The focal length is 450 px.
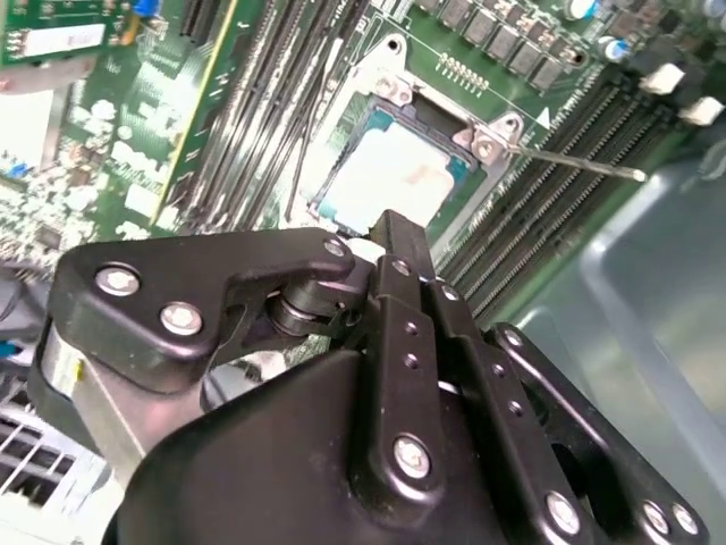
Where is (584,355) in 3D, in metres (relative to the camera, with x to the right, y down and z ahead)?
(0.089, 0.034, 0.177)

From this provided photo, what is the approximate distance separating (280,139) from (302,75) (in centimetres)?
2.7

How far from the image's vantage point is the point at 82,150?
0.649 ft

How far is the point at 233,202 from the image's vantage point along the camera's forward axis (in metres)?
0.203

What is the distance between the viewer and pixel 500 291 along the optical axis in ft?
0.722

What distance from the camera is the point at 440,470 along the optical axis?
63 millimetres

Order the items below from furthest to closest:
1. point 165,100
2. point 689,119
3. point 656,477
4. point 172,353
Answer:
point 165,100 > point 689,119 > point 656,477 > point 172,353

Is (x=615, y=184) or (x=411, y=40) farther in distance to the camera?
(x=615, y=184)

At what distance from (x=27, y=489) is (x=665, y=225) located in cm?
31.5

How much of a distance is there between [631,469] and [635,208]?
13.9 centimetres

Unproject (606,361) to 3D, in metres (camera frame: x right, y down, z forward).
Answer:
(0.091, 0.034, 0.167)

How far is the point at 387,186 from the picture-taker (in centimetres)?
18.9

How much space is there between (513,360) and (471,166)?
10.3 centimetres

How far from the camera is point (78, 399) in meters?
0.070

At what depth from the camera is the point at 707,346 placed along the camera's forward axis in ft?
0.449

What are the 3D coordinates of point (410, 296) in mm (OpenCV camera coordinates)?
(12, 6, 107)

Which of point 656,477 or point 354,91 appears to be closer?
point 656,477

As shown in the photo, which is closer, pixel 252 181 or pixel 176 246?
pixel 176 246

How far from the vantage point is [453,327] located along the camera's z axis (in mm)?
107

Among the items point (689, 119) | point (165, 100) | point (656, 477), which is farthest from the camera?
point (165, 100)

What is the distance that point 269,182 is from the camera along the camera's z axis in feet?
0.652

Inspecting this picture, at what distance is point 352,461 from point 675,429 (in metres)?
0.118

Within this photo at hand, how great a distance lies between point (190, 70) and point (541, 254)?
0.562 feet
